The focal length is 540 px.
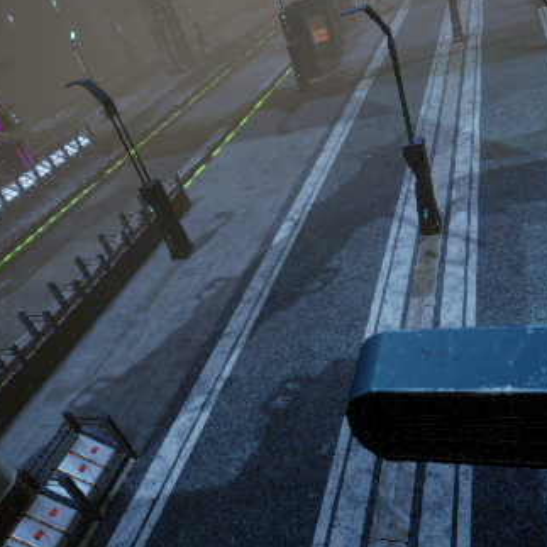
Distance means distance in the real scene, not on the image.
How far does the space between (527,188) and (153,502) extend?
11.4 m

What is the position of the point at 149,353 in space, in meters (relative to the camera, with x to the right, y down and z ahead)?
(-2.91, 1.85, 13.37)

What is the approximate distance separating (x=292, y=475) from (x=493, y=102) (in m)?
15.6

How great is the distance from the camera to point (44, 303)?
19.7 meters

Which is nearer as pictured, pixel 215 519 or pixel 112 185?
pixel 215 519

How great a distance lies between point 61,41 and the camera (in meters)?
48.8

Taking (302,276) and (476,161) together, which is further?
(476,161)

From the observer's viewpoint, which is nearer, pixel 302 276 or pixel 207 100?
pixel 302 276

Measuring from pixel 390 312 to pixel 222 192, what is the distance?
33.5 ft

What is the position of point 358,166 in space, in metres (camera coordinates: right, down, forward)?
(2.91, -3.68, 18.06)

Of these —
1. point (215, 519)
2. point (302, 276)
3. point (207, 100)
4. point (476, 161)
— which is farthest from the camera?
point (207, 100)

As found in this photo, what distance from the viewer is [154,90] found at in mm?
39602

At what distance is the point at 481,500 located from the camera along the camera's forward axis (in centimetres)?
778

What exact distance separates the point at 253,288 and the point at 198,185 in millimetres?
8483

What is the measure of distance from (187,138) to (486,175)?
2015cm

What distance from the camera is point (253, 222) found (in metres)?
17.2

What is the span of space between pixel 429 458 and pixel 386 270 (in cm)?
941

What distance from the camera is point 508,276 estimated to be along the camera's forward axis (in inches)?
443

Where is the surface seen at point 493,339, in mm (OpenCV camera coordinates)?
(1451, 424, 3493)

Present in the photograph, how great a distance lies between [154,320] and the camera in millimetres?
14444

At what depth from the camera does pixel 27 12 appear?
4593cm

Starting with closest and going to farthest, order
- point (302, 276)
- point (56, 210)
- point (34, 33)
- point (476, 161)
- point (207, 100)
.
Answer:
point (302, 276), point (476, 161), point (56, 210), point (207, 100), point (34, 33)

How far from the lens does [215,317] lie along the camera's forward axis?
537 inches
